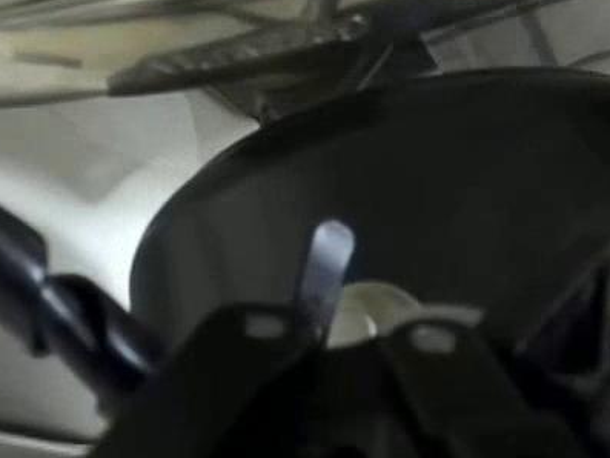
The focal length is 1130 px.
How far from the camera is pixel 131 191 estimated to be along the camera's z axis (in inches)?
18.15

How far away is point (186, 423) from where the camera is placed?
4.35 inches

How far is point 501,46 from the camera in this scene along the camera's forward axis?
31.8cm

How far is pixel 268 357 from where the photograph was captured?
121 millimetres

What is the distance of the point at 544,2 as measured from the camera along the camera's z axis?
296 millimetres

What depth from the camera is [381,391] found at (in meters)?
0.127

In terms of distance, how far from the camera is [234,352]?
0.122 metres
